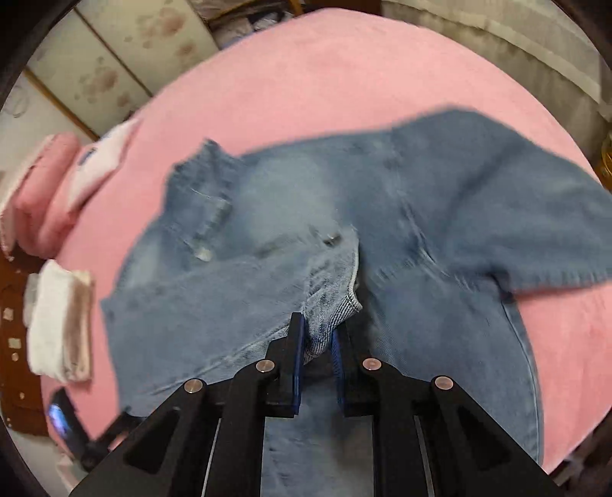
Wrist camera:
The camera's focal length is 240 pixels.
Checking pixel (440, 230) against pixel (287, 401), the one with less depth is pixel (287, 401).
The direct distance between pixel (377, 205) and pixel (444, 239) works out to 5.8 cm.
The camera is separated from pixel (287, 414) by 6.4 cm.
